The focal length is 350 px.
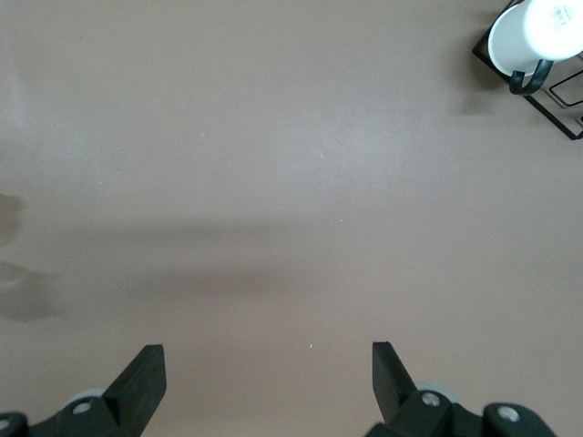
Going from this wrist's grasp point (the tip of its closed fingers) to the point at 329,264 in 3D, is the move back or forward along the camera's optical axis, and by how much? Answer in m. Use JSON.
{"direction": "forward", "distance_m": 0.425}

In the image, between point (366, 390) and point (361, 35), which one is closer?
point (361, 35)

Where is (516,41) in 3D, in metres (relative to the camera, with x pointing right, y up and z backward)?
(0.281, 0.226, -0.442)

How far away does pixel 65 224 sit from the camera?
1.916 feet

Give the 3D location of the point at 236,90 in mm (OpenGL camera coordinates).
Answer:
(-91, 205, -556)

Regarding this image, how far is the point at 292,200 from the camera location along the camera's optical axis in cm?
57.7

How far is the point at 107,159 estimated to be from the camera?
57.1 cm

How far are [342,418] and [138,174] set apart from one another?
0.55 m

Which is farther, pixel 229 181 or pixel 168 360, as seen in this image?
pixel 168 360

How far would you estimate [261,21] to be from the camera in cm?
54.3

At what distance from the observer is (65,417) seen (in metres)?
0.10

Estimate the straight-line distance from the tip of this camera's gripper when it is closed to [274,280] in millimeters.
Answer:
432

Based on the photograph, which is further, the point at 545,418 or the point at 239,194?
the point at 545,418

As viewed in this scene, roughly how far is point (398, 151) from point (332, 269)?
0.22 metres

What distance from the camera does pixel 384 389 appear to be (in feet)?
0.42

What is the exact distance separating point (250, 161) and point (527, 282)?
0.51 m

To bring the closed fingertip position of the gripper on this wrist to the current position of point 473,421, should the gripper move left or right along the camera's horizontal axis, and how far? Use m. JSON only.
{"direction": "right", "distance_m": 0.062}

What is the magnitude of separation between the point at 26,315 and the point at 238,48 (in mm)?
575

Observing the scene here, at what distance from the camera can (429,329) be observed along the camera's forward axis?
60.1 cm

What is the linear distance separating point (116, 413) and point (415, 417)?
0.09 m

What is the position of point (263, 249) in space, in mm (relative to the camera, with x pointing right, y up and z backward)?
(-50, -50, -587)

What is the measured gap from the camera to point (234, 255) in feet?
1.93

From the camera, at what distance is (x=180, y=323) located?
60.3 centimetres

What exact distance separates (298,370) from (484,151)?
1.572 ft

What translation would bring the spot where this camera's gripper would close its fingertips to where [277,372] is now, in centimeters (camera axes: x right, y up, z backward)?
(-1.8, -20.7, -44.9)
